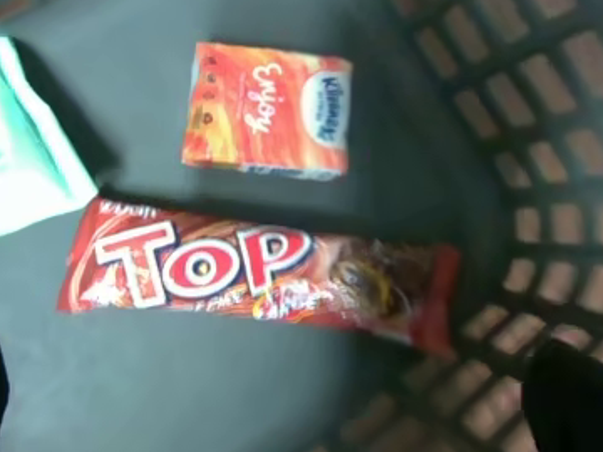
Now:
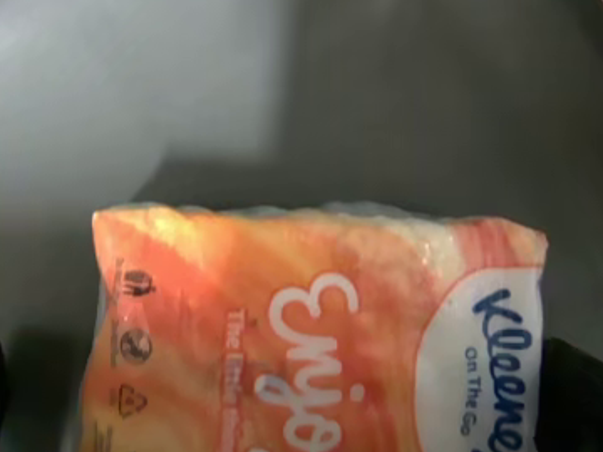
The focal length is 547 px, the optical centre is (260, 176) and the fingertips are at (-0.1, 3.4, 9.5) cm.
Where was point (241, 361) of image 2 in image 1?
[244, 86]
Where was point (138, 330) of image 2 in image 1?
[212, 74]
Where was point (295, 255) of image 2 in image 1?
[262, 57]
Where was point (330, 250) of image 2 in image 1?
[274, 56]
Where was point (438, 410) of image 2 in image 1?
[308, 108]
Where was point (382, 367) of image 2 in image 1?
[290, 92]
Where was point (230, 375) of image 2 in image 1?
[240, 90]
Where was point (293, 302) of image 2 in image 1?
[261, 70]
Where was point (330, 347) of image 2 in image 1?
[272, 83]
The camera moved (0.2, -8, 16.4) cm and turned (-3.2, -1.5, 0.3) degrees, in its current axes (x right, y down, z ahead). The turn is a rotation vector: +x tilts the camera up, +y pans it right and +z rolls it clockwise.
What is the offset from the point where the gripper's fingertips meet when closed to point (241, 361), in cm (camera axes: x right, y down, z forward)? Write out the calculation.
In image 1: (244, 86)
Lens distortion: small
Without the rotation = (244, 86) rotated by (3.2, 1.5, -0.3) degrees = (258, 54)
Parallax in y = 54 - 361 = -307 px
Pixels from centre = 54 - 176 = -122 px
Depth = (focal length * move down - pixels from centre * move ahead) / parallax = (547 * (-8) - (-122) * 16.4) / (-307) = (-4376 - (-2000.8)) / (-307) = -2375.2 / (-307) = 7.7 cm
Right of the camera = (x - centre x) * depth / focal length = (241 - 260) * 7.7 / 547 = -0.3 cm
Down from the camera = (y - centre y) * depth / focal length = (361 - 176) * 7.7 / 547 = 2.6 cm
Offset = (right, down, depth) - fingertips = (-0.3, 2.6, 7.7) - (-0.1, 3.4, 9.5) = (-0.2, -0.8, -1.8) cm
Between the fingers? maybe
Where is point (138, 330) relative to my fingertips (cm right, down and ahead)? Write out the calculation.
In image 1: (212, 74)
Lens distortion: small
Without the rotation = (212, 74) rotated by (3.2, 1.5, -0.3) degrees = (225, 42)
Parallax in y = 42 - 330 = -288 px
Pixels from centre = 42 - 176 = -134 px
Depth = (focal length * move down - pixels from centre * move ahead) / parallax = (547 * (-8) - (-134) * 16.4) / (-288) = (-4376 - (-2197.6)) / (-288) = -2178.4 / (-288) = 7.6 cm
Right of the camera = (x - centre x) * depth / focal length = (138 - 260) * 7.6 / 547 = -1.7 cm
Down from the camera = (y - centre y) * depth / focal length = (330 - 176) * 7.6 / 547 = 2.1 cm
Offset = (right, down, depth) - fingertips = (-1.7, 2.1, 7.6) - (-0.1, 3.4, 9.5) = (-1.6, -1.3, -1.9) cm
Between the fingers? no
